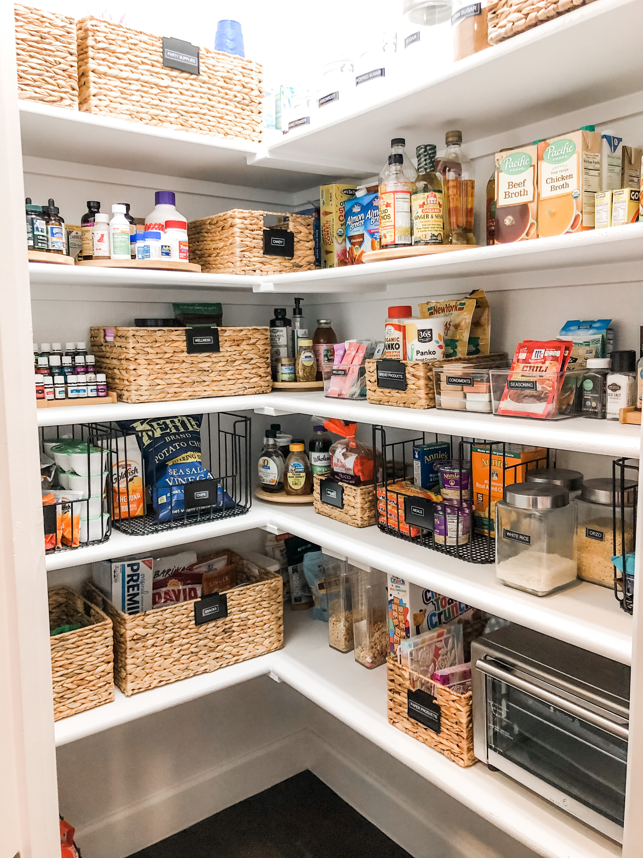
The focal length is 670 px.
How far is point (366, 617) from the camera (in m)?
1.91
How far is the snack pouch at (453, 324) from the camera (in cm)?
166.6
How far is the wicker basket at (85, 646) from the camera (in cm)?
167.8
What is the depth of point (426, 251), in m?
1.47
